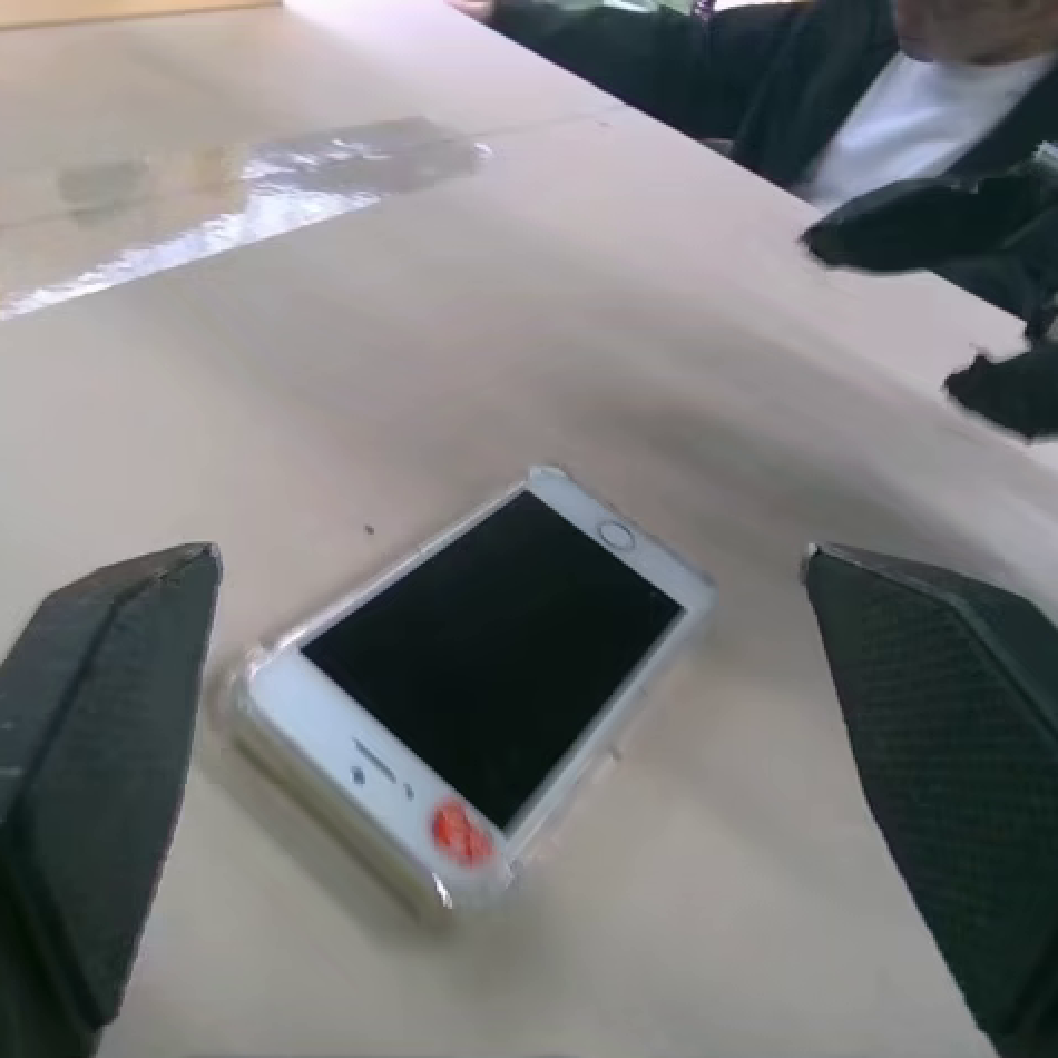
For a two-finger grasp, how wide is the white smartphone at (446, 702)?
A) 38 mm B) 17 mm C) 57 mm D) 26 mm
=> C
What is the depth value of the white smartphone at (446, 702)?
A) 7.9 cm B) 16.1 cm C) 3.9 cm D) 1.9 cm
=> B
